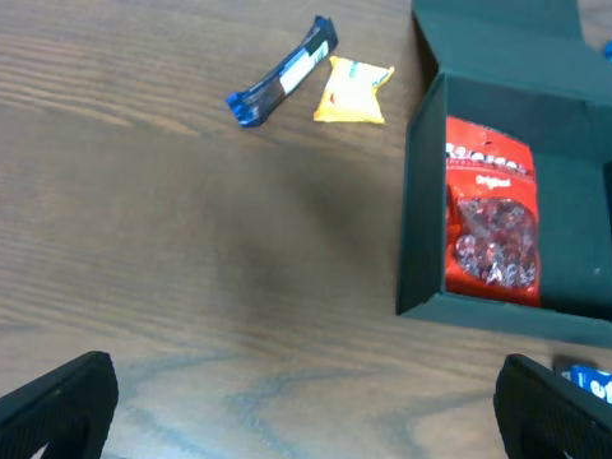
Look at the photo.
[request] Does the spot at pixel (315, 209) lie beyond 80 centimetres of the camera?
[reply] No.
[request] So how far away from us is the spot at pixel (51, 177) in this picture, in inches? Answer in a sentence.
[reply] Seen from the camera, the spot at pixel (51, 177) lies at a depth of 13.4 inches.
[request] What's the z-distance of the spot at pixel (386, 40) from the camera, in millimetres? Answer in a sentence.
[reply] The camera sees the spot at pixel (386, 40) at a depth of 435 millimetres.
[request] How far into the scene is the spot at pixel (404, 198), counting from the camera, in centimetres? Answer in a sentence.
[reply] Measured from the camera, the spot at pixel (404, 198) is 36.5 centimetres away.
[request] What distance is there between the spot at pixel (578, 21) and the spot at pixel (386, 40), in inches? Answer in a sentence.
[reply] The direct distance between the spot at pixel (578, 21) and the spot at pixel (386, 40) works out to 9.4 inches.
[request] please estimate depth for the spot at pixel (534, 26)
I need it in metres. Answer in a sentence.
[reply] The z-distance from the camera to the spot at pixel (534, 26) is 0.466 metres.
